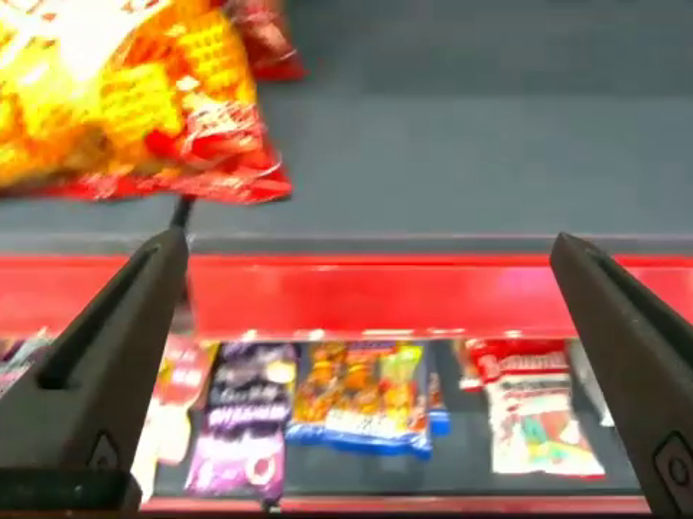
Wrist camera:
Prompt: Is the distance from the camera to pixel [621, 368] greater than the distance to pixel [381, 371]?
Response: nope

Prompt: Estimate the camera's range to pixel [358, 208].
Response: 22.8 cm

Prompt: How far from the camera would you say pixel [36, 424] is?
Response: 6.8 cm

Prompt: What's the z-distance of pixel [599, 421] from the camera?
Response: 51.1 cm

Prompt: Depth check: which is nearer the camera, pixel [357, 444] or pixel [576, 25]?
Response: pixel [576, 25]

